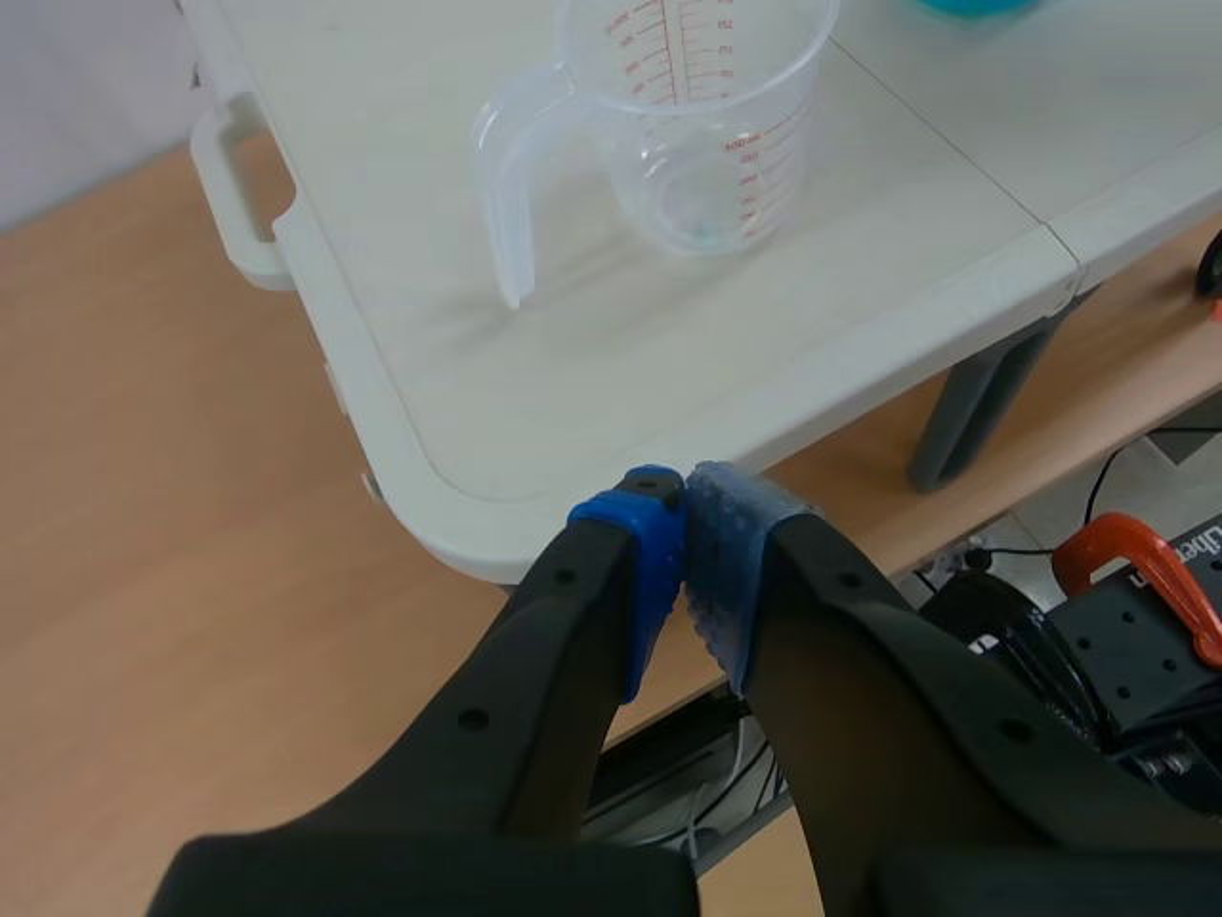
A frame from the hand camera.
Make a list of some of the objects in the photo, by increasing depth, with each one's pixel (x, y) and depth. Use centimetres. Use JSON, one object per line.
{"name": "clear plastic measuring cup", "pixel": [697, 113], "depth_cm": 22.8}
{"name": "orange clamp", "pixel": [1108, 537], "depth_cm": 43.5}

